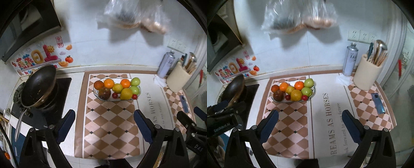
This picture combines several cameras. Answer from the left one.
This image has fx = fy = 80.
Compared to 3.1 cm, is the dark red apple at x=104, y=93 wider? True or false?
true

